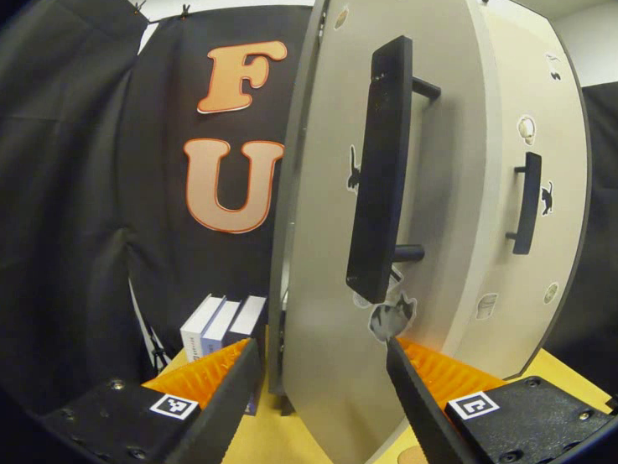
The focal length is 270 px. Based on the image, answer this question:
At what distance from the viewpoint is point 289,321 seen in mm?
343

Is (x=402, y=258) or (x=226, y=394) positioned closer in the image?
(x=226, y=394)

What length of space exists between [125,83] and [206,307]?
0.785 meters

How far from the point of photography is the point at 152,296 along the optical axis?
73.1 cm

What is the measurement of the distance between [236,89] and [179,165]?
296 millimetres

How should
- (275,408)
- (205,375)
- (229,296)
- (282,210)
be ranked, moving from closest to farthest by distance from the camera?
(205,375) < (282,210) < (275,408) < (229,296)

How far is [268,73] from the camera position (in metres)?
0.626

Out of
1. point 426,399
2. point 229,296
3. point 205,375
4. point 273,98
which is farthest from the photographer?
point 229,296

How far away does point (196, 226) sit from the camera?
0.703m

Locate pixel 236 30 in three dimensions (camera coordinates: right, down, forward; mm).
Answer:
(-261, -748, 623)

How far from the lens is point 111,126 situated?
1.830 ft

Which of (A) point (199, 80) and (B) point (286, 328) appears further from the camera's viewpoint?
(A) point (199, 80)

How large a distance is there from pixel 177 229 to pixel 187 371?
693mm

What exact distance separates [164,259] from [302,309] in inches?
23.77

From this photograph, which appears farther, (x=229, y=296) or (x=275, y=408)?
(x=229, y=296)

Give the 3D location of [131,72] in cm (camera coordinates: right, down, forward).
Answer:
(-59.3, -56.3, 57.1)

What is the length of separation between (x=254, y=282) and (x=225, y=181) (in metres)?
0.325

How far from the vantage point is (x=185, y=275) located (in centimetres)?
74.5

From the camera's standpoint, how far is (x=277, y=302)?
0.351 m

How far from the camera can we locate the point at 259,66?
24.52 inches

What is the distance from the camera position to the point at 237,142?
2.154 ft

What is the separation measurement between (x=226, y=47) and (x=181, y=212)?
59.5cm

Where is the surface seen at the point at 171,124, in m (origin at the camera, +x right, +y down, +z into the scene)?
(-0.414, -0.350, 0.659)
